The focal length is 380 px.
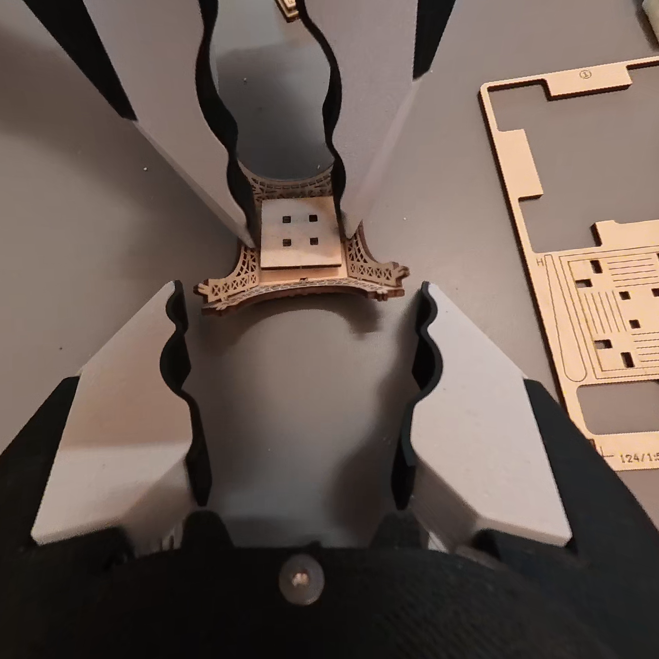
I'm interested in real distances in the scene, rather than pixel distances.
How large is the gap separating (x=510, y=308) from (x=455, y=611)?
0.406 feet

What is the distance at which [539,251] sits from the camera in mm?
158

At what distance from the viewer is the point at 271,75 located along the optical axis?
0.620ft

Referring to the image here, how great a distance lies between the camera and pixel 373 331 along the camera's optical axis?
0.153 meters

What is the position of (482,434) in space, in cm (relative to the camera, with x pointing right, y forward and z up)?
(2.9, 7.7, -2.0)

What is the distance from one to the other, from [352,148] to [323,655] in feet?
0.359

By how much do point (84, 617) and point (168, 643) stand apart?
0.036ft

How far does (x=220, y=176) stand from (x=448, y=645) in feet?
0.379

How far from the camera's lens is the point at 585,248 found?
6.07 inches

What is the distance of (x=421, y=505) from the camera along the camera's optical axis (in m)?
0.074

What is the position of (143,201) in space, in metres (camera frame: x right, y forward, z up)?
(-0.090, 0.174, 0.062)

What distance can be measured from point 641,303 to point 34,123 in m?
0.295

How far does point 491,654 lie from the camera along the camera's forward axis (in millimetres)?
47

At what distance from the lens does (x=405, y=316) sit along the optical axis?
154mm

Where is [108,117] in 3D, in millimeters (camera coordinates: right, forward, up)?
(-117, 188, 113)

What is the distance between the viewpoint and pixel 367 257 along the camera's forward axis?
0.474ft

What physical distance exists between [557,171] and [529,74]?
53 millimetres

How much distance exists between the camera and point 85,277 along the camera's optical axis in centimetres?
16.5
